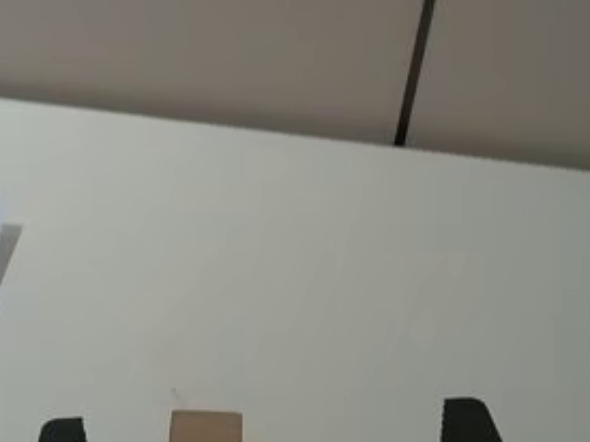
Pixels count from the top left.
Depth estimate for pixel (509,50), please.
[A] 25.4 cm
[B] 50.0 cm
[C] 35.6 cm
C
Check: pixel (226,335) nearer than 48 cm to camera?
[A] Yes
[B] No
A
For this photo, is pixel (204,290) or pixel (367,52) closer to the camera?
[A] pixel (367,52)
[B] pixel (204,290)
B
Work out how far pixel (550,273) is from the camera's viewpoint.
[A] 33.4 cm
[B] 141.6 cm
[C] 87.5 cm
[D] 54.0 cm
A
